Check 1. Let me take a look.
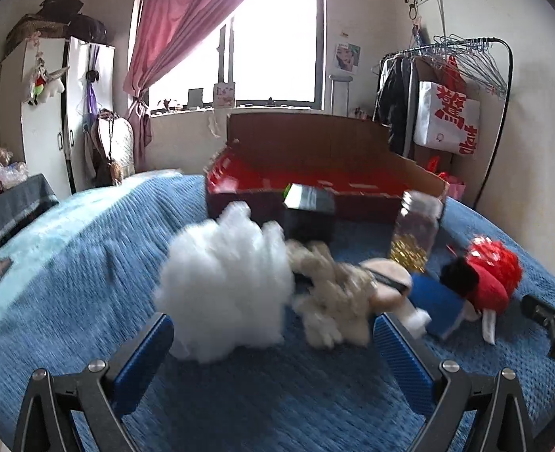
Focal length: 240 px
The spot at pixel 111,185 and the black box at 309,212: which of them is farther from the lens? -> Looks like the spot at pixel 111,185.
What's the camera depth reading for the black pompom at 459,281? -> Roughly 17.0 centimetres from the viewpoint.
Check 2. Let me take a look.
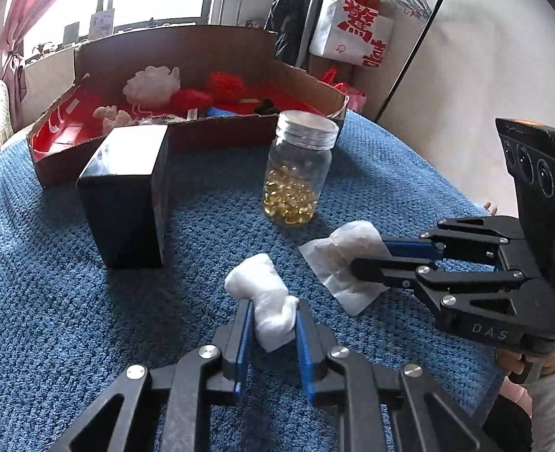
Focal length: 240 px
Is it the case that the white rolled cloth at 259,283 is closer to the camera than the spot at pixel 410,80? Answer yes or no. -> yes
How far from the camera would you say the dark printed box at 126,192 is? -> About 10.1 centimetres.
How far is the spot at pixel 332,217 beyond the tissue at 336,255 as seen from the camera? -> It's 5.2 centimetres farther away.
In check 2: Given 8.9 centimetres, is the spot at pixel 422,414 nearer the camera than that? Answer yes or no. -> yes
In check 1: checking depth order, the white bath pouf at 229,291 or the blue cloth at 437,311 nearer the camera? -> The white bath pouf, I think.
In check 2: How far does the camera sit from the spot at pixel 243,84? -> The depth is 44.2 centimetres.
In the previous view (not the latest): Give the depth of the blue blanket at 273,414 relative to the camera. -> Looks like 10.2 centimetres.
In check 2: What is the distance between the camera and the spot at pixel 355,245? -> 14.6 centimetres or so.
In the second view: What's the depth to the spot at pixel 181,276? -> The spot at pixel 181,276 sits about 13.9 centimetres away.
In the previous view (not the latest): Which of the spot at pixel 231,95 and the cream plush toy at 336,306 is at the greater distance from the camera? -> The spot at pixel 231,95 is the farther one.
